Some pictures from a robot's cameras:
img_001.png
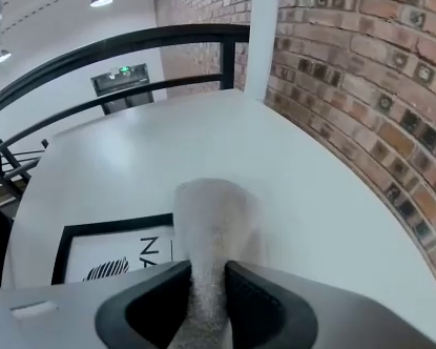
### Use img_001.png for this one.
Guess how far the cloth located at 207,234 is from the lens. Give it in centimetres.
10.8 cm.

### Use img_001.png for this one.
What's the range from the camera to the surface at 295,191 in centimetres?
19.7 cm.

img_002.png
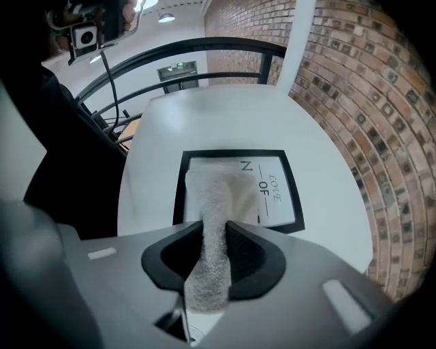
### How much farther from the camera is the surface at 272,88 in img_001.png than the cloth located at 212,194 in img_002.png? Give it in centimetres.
58.2 cm.

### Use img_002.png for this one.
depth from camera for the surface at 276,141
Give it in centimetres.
20.3 cm.

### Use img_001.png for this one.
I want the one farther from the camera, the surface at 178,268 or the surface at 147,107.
The surface at 147,107.

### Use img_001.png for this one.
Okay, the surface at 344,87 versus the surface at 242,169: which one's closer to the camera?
The surface at 242,169.

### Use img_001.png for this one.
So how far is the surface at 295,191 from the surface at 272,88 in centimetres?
68.2 cm.

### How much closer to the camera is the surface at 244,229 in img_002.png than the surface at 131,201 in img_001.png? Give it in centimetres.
10.0 cm.

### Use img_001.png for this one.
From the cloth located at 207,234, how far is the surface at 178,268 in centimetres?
3.1 cm.

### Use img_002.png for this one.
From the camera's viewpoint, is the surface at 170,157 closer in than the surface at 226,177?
No.

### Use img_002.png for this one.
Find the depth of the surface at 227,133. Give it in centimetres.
21.4 cm.

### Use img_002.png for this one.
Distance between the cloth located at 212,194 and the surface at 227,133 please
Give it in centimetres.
14.9 cm.

